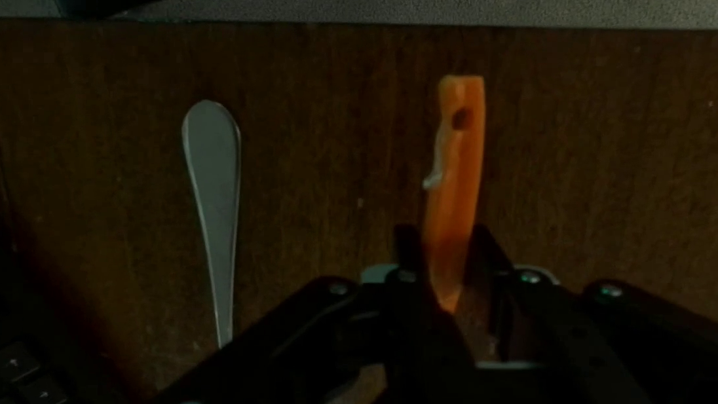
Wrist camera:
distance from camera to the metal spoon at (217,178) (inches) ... 8
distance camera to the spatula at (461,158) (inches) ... 6
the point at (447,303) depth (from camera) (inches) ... 6
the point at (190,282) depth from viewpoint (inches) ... 8
